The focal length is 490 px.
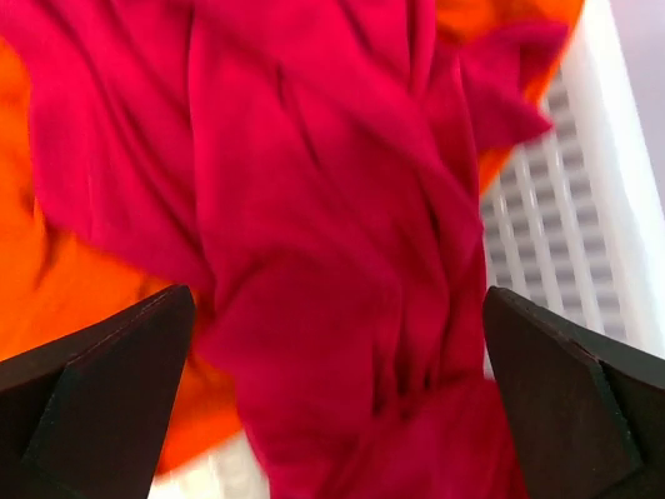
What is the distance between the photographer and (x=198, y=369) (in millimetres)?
188

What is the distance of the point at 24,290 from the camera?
15.8 cm

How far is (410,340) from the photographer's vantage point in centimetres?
19.1

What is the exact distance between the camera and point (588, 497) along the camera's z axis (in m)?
0.09

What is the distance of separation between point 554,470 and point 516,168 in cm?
11.9

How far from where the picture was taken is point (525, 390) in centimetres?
11.5

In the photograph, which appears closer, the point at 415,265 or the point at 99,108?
the point at 99,108

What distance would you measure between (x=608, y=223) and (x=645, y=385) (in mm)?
113

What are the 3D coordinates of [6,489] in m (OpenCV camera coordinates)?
(-0.046, 0.034, 0.070)

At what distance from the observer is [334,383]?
184mm

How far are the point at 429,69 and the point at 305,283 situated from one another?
8.5 centimetres

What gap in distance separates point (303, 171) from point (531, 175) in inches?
3.45

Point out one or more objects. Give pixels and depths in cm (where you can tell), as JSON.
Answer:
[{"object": "orange t-shirt", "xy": [16, 254], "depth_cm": 15.8}, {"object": "crumpled bright red t-shirt", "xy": [316, 179]}]

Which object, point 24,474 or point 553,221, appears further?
point 553,221

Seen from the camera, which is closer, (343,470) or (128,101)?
(128,101)

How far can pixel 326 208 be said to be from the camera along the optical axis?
17.0cm

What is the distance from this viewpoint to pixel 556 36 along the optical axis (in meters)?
0.15

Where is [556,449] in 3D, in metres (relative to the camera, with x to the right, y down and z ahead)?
(0.045, 0.040, 0.099)
